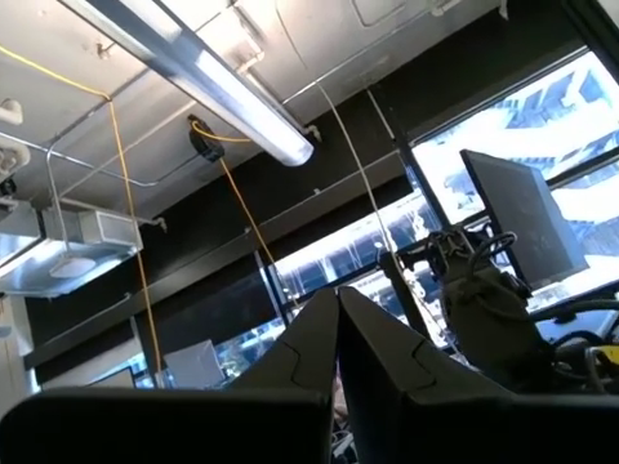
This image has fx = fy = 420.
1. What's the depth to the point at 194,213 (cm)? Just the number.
335.8
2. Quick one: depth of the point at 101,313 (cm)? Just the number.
345.0
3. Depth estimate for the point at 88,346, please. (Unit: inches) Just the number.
137.9
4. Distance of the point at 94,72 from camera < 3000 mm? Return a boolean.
true
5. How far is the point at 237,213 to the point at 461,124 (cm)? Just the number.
176.8
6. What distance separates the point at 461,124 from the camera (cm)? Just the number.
303.8
